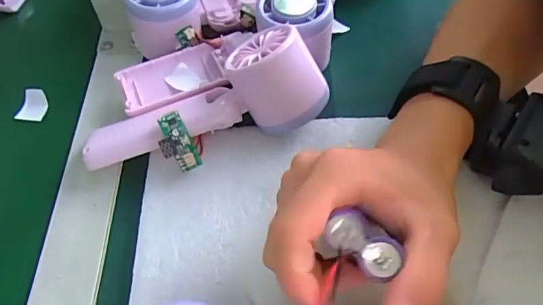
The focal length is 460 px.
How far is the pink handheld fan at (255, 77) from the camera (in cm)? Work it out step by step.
Edges: (86, 141), (329, 92)
Actual span ~ 16.4 cm
Span in pixels = sqrt((329 - 86)**2 + (141 - 92)**2) = 248 px
Distance from the camera = focal length * actual span / span in pixels = 460 * 16.4 / 248 = 30.4 cm
